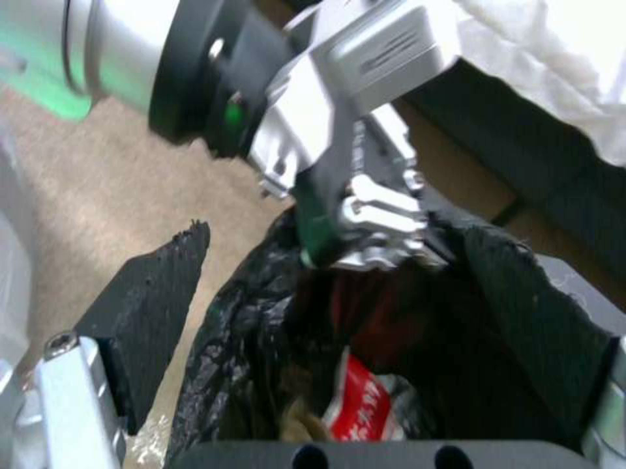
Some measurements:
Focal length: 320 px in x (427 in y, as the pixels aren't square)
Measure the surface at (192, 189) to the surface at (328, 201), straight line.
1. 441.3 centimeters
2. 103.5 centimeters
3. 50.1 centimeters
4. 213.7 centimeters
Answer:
3
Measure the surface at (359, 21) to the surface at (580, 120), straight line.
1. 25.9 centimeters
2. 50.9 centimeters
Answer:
2
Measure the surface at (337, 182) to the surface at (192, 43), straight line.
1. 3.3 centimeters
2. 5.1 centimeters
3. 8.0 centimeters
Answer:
3
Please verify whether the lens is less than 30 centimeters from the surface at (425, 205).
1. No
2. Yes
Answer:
2
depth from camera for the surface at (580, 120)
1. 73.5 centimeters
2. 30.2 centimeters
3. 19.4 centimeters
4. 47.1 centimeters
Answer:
4
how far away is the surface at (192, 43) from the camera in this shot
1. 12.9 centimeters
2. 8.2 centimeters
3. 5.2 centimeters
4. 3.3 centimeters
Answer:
1
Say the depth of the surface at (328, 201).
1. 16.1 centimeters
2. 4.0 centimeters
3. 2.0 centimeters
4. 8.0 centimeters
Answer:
1
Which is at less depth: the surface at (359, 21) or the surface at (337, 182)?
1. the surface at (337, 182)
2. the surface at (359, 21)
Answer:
2
